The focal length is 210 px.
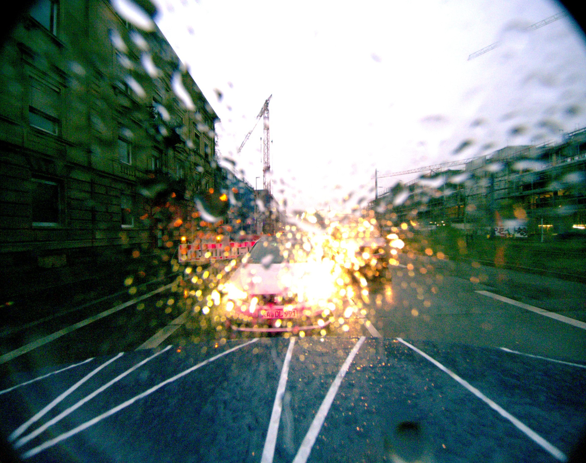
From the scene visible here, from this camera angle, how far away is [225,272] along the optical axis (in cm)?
1101

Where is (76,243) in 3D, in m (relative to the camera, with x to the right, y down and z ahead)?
(-9.42, 0.42, 8.89)

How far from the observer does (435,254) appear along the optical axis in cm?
1162

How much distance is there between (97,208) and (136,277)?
15.6 ft

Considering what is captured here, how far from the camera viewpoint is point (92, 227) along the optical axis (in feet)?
31.2

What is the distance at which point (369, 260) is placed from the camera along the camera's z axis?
24.3ft

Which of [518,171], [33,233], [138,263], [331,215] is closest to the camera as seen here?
[33,233]

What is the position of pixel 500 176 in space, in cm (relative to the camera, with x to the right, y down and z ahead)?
(4672, -1301, 4666)

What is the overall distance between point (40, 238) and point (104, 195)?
10.7 ft

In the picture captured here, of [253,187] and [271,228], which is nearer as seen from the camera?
[271,228]

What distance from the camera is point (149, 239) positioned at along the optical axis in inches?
519

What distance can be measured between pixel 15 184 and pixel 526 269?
687 inches

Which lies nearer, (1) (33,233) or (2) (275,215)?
(1) (33,233)

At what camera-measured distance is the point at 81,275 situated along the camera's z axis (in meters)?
7.50

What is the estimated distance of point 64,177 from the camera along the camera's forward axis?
844 centimetres

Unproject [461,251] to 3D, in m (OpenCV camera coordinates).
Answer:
(10.40, 1.09, 12.78)

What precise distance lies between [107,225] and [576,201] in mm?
66852

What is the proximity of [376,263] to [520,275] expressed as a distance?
4320 mm

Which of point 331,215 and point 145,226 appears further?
point 331,215

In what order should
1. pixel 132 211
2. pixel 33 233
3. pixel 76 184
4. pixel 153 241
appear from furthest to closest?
pixel 153 241 > pixel 132 211 > pixel 76 184 > pixel 33 233

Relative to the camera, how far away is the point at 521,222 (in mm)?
44985

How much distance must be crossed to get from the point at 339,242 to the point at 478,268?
208 inches

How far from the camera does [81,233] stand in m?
9.10
